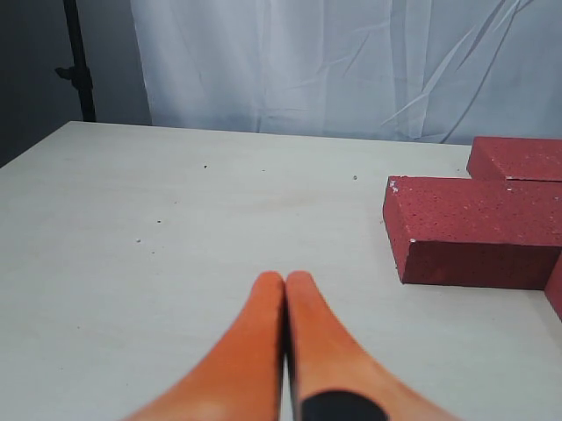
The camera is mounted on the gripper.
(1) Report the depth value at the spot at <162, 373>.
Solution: 31.2 cm
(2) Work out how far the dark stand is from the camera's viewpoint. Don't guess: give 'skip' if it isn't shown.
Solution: 70.9 cm
